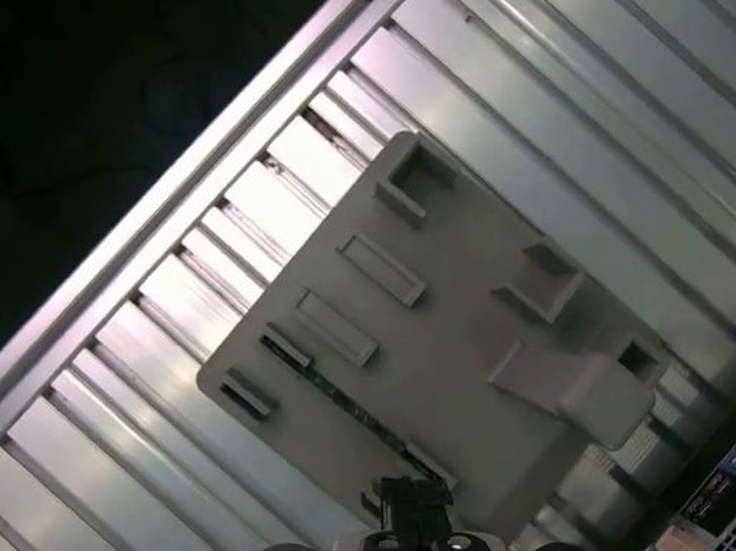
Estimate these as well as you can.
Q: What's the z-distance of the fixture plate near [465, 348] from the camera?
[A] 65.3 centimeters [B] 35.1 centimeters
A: B
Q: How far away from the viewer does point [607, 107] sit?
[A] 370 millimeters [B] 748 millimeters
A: A
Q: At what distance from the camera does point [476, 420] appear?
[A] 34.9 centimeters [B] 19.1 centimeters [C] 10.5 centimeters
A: A
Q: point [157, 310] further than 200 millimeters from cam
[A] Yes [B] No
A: A
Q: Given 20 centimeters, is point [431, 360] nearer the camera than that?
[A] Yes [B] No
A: B
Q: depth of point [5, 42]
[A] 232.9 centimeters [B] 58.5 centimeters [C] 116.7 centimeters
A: C
